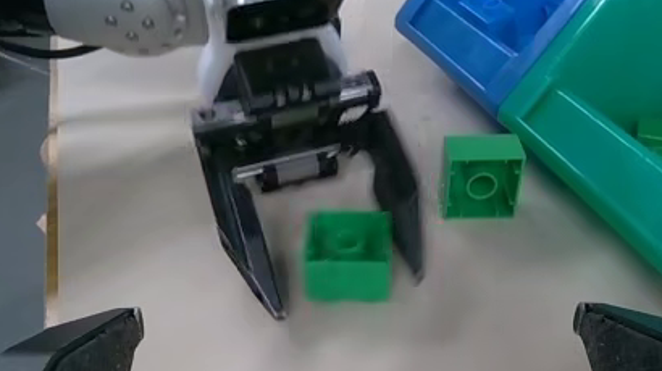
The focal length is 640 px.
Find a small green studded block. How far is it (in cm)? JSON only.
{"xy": [481, 171], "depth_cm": 27.2}
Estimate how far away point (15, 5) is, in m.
0.291
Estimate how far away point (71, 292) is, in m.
0.268
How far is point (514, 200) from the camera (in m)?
0.280
